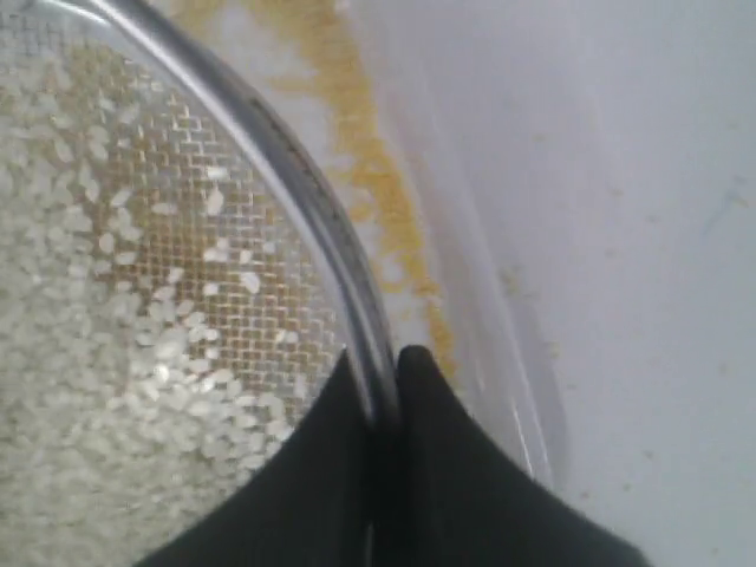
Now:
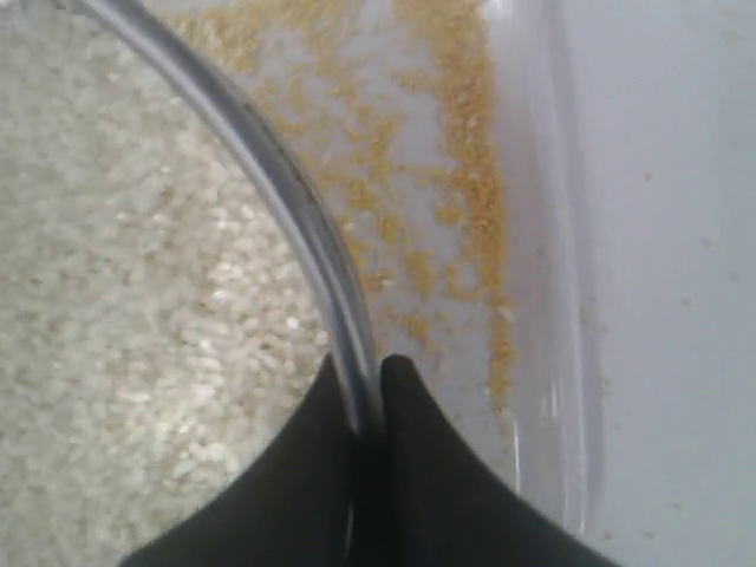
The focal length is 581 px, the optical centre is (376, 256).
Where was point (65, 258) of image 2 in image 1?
out of view
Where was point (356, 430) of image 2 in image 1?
on the gripper
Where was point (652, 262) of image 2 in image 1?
[571, 235]
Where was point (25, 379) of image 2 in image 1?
out of view
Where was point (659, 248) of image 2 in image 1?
[577, 220]
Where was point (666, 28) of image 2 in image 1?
out of view
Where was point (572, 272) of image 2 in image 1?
[493, 254]
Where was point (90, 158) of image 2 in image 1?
out of view
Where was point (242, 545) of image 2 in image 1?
on the gripper
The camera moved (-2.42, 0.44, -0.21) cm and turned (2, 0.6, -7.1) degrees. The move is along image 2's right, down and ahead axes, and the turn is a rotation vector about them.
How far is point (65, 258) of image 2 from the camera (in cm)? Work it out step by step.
Same point in image 1: out of view, so can't triangulate
Depth by eye ≈ 14.8 cm
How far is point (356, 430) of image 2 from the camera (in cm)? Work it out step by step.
Same point in image 1: it moves with the camera, so can't triangulate
Depth by eye ≈ 9.0 cm
